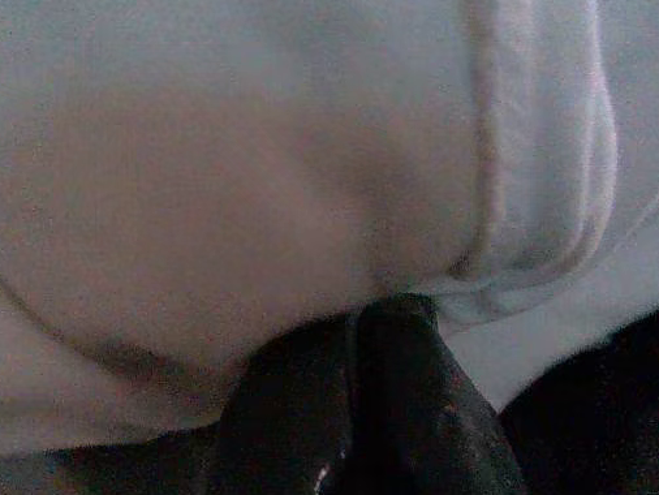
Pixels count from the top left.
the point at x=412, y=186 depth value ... 6.0cm
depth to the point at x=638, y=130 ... 7.2cm
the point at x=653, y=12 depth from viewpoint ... 7.0cm
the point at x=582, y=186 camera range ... 6.4cm
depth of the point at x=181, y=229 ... 6.0cm
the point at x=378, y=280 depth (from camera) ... 6.6cm
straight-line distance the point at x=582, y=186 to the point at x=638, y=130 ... 1.6cm
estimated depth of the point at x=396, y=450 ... 5.9cm
